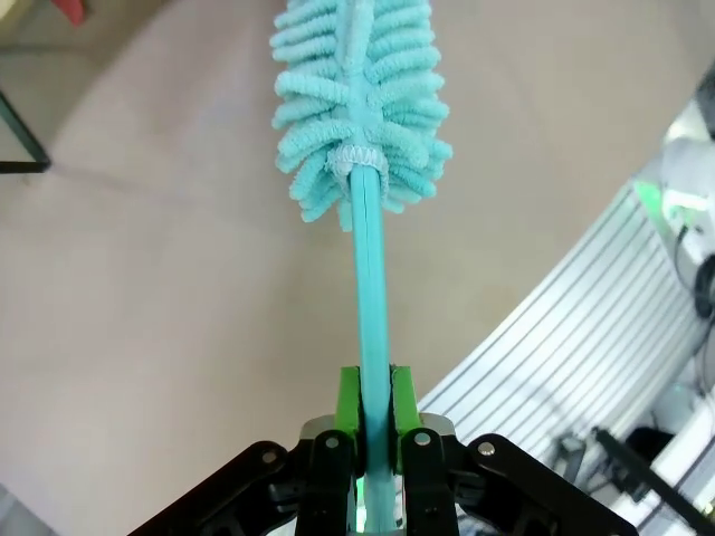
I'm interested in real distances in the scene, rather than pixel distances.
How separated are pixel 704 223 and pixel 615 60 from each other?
34.1cm

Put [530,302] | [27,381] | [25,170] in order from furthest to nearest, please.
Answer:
[530,302], [27,381], [25,170]

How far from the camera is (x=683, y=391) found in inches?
23.55

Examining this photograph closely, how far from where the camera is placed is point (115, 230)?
0.292 metres

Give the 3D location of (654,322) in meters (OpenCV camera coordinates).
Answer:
(0.509, 0.082, 0.579)

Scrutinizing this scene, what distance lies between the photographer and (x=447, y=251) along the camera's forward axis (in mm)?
341

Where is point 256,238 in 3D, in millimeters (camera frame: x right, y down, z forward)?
(-84, -29, 313)

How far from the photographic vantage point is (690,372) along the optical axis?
0.610 meters

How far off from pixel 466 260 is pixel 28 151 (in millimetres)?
408

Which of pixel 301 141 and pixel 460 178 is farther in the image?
pixel 460 178

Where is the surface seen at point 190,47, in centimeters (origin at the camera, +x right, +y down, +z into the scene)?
(-13.9, -18.4, 27.0)

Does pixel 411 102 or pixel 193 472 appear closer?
pixel 411 102

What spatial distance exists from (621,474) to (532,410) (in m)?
0.256

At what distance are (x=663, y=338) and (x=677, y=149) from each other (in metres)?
0.339

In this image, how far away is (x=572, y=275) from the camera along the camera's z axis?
53.1 centimetres

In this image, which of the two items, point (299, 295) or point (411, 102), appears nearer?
point (411, 102)

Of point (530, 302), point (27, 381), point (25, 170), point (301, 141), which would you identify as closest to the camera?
point (301, 141)

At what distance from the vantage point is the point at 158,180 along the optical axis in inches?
11.43

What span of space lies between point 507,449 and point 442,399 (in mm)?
463

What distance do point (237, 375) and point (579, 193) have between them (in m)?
0.360

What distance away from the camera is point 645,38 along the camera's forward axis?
325mm

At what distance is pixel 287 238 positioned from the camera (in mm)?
317

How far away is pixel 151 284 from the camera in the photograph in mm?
307
